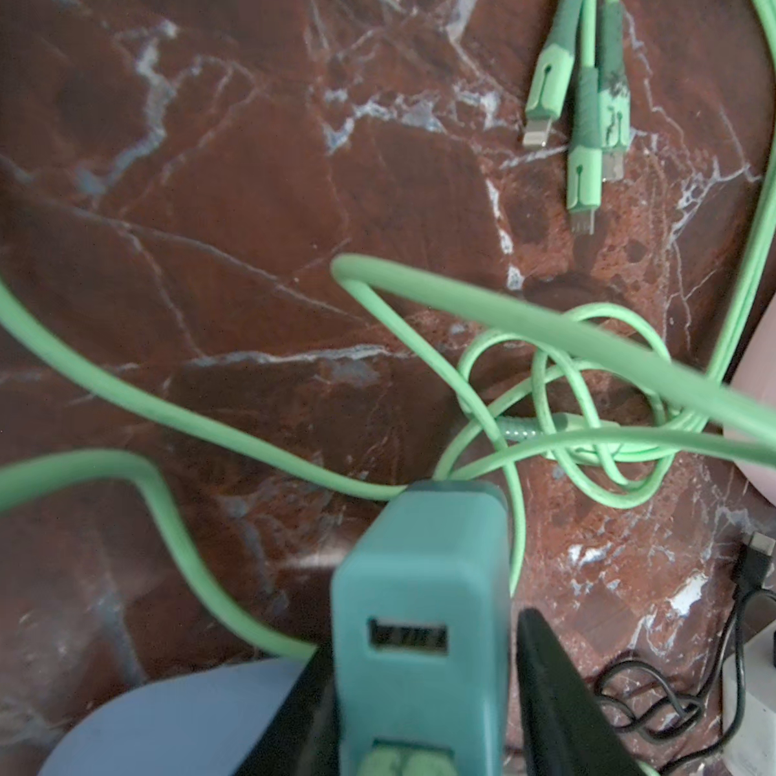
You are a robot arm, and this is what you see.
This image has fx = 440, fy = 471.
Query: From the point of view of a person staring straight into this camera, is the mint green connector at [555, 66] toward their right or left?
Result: Left
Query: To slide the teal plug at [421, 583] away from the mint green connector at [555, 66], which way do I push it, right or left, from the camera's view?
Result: Left
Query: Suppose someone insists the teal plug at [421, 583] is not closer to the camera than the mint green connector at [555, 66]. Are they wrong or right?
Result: Wrong
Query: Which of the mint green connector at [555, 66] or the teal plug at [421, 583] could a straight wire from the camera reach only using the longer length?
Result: The mint green connector
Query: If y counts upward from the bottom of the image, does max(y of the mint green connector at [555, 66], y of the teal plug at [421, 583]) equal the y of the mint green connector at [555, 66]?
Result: Yes
